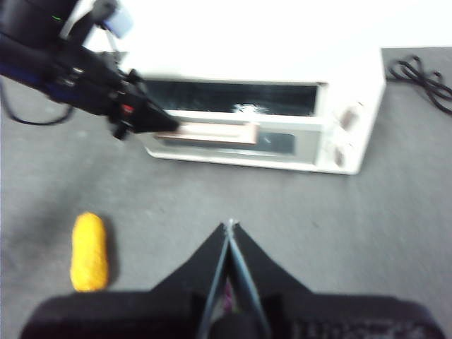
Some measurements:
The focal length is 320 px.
left or right from the jaws to the oven near (353, 106):
Right.
the oven near (353, 106) forward offset from the jaw tips along the gripper's axis:
305 mm.
